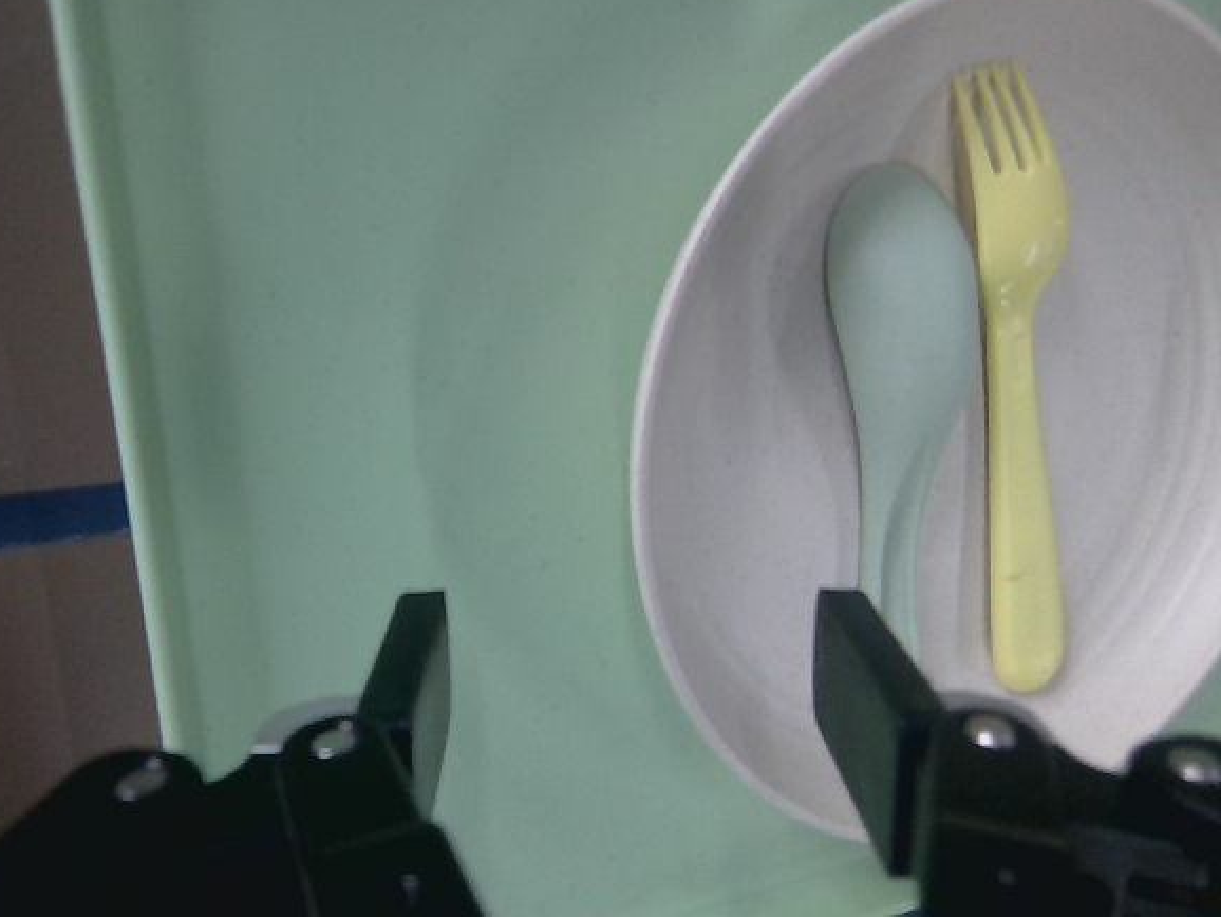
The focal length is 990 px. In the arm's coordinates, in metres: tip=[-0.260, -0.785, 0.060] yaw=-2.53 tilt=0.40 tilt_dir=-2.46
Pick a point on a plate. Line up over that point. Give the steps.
Plate: pixel (744, 482)
Spot straight below the gripper: (517, 545)
Gap right in the image: about 0.052 m
Gap up in the image: about 0.010 m
Image right, in the arm's axes = (cos(yaw), sin(yaw)) = (cos(-2.53), sin(-2.53)) = (-0.819, -0.574)
Image up, in the arm's axes = (-sin(yaw), cos(yaw)) = (0.574, -0.819)
Move = gap right * image right + gap up * image up = 0.052 * (-0.819, -0.574) + 0.010 * (0.574, -0.819) = (-0.037, -0.038) m
Target = tip + move = (-0.260, -0.785) + (-0.037, -0.038) = (-0.297, -0.823) m
Distance to move = sqrt((-0.037)^2 + (-0.038)^2) = 0.053 m
Lined up before moving (within 0.02 m)? 0.053 >= 0.02, so no
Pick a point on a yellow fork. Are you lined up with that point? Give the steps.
Yellow fork: pixel (1012, 193)
Spot straight below the gripper: (517, 545)
Gap right in the image: about 0.109 m
Gap up in the image: about 0.073 m
Image right, in the arm's axes = (cos(yaw), sin(yaw)) = (cos(-2.53), sin(-2.53)) = (-0.819, -0.574)
Image up, in the arm's axes = (-sin(yaw), cos(yaw)) = (0.574, -0.819)
Move = gap right * image right + gap up * image up = 0.109 * (-0.819, -0.574) + 0.073 * (0.574, -0.819) = (-0.047, -0.122) m
Target = tip + move = (-0.260, -0.785) + (-0.047, -0.122) = (-0.307, -0.907) m
Distance to move = sqrt((-0.047)^2 + (-0.122)^2) = 0.131 m
Lined up (within 0.02 m)? 0.131 >= 0.02, so no
